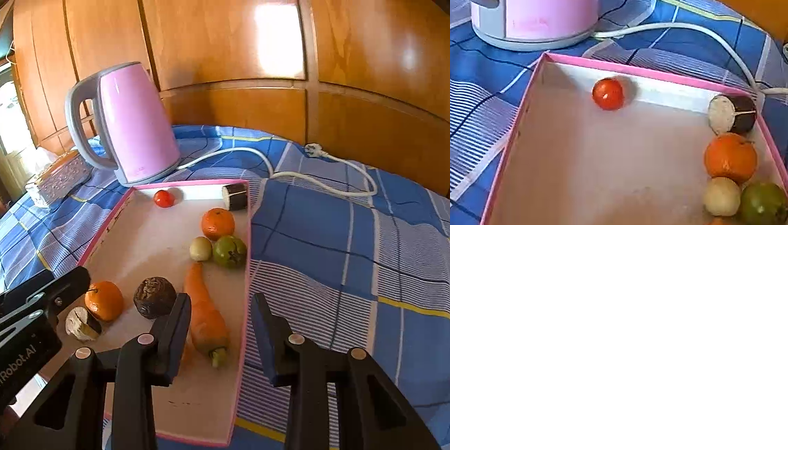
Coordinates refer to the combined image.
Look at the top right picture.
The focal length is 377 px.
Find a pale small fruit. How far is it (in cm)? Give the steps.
Location: (722, 197)
Edges: (721, 177), (721, 217)
Size in pixels = 217 - 177 = 40 px
True size ≈ 2.6 cm
Distance = focal length · true size / size in pixels = 377 · 2.6 / 40 = 24.5 cm
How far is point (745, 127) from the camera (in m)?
0.29
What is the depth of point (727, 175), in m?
0.24
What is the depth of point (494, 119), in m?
0.28
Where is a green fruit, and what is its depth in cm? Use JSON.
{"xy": [764, 206], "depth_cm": 21.9}
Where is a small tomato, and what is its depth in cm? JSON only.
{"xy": [608, 93], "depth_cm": 29.2}
